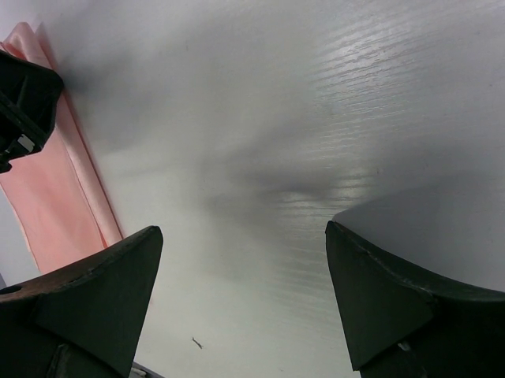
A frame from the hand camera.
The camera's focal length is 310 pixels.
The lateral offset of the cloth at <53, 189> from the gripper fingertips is 0.19 m left.
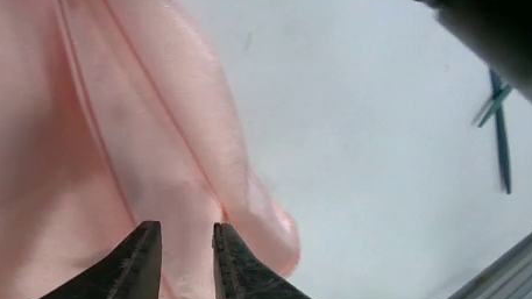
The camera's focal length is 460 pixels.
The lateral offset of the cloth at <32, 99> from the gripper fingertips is 0.06 m left.
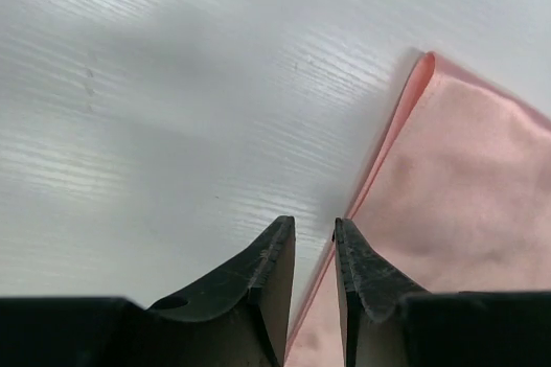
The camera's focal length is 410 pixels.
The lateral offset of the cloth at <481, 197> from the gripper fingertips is 0.11 m right.
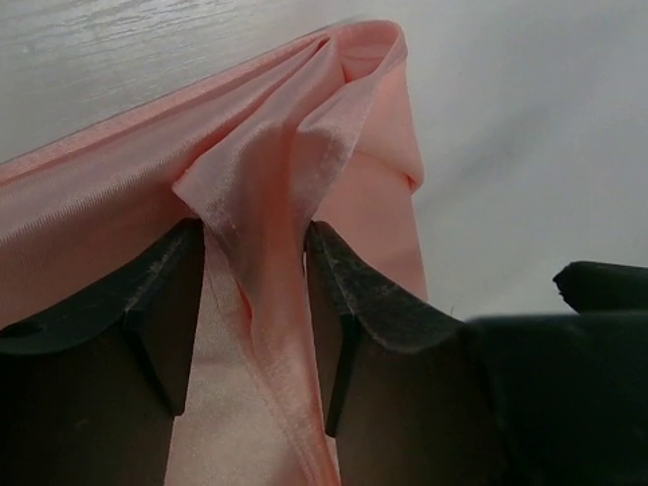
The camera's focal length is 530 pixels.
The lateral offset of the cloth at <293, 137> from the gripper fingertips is 0.01 m right.
